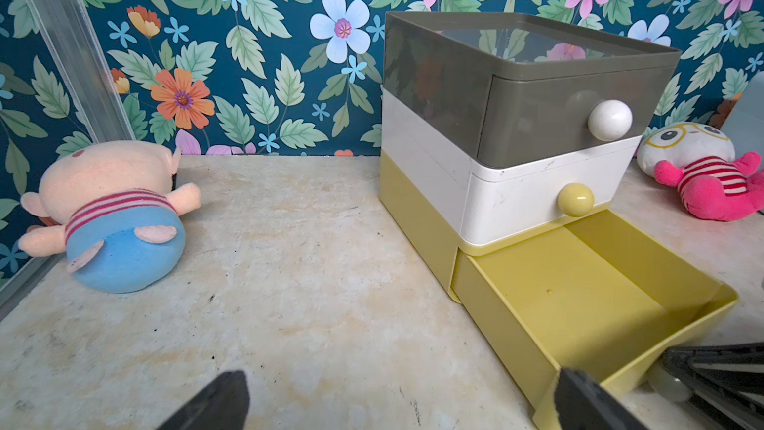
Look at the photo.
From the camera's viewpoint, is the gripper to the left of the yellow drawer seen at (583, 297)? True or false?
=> true
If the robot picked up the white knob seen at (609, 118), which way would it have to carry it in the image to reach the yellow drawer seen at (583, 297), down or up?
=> down
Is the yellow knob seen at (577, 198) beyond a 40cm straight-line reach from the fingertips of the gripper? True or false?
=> false
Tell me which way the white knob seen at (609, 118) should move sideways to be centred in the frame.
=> left
